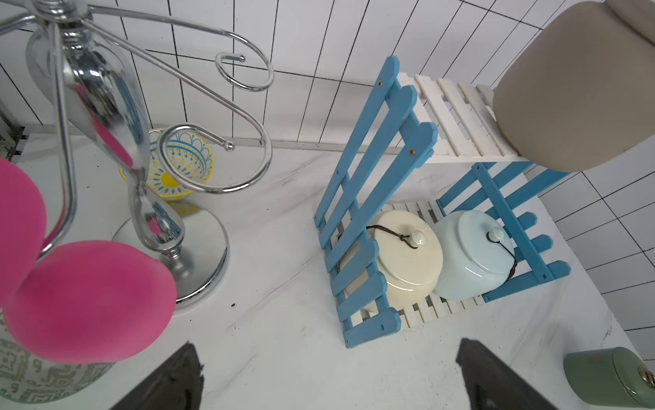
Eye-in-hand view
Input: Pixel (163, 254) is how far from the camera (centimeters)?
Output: 34.5 cm or so.
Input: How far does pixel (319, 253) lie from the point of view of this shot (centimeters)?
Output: The camera is 44.1 cm from pixel (319, 253).
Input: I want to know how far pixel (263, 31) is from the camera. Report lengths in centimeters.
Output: Estimated at 34.7 cm.
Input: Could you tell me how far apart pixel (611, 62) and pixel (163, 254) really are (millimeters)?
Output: They're about 471 mm apart.
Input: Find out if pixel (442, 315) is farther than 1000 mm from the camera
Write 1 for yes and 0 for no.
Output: 0
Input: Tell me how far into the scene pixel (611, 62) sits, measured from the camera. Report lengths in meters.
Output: Pixel (611, 62) sits about 0.182 m away.
